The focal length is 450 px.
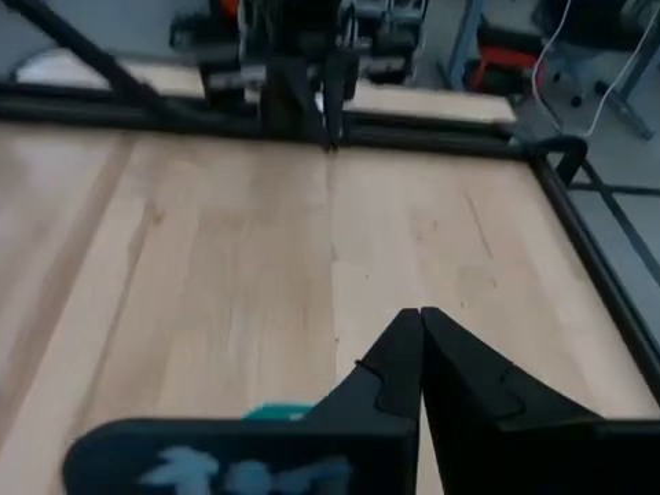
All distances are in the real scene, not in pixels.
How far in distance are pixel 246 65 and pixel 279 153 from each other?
8.50 inches

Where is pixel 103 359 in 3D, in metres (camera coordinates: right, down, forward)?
(-0.181, 0.091, 0.378)

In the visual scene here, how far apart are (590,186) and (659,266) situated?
1.678ft

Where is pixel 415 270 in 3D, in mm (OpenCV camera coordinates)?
(92, 24, 470)

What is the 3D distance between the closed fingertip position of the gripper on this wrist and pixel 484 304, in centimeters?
36.9

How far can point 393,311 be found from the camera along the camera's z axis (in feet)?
1.420

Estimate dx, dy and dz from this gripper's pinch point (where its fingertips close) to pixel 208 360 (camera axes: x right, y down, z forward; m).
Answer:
(-0.122, 0.076, 0.276)

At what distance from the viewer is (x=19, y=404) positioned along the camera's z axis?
349mm

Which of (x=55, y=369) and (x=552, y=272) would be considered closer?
(x=55, y=369)

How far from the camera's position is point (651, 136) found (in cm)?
243.8

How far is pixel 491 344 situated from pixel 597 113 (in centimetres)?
271.1

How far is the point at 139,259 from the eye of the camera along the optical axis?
1.476 feet

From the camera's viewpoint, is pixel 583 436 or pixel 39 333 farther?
pixel 39 333

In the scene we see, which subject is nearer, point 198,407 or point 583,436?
point 583,436

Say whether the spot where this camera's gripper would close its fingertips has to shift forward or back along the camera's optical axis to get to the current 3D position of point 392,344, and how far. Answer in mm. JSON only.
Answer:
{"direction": "back", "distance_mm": 26}

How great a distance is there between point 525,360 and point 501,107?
0.470m

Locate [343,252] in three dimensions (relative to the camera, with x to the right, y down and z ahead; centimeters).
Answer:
(1.5, 0.5, 48.0)

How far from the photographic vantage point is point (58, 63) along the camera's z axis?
64.4 centimetres

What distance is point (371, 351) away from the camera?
78 millimetres

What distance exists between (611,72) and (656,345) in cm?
320.4

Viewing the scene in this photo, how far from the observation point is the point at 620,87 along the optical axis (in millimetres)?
2649

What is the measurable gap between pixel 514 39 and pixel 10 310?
2656 mm

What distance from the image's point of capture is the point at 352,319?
1.384 feet

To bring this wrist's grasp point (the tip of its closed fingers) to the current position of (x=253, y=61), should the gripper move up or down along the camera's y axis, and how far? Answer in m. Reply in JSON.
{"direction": "up", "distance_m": 0.171}

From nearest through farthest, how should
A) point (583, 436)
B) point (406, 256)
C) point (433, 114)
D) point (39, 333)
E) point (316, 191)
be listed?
point (583, 436), point (39, 333), point (406, 256), point (316, 191), point (433, 114)

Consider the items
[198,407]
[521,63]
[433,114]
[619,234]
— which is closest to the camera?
[198,407]

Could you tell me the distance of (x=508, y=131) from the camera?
648mm
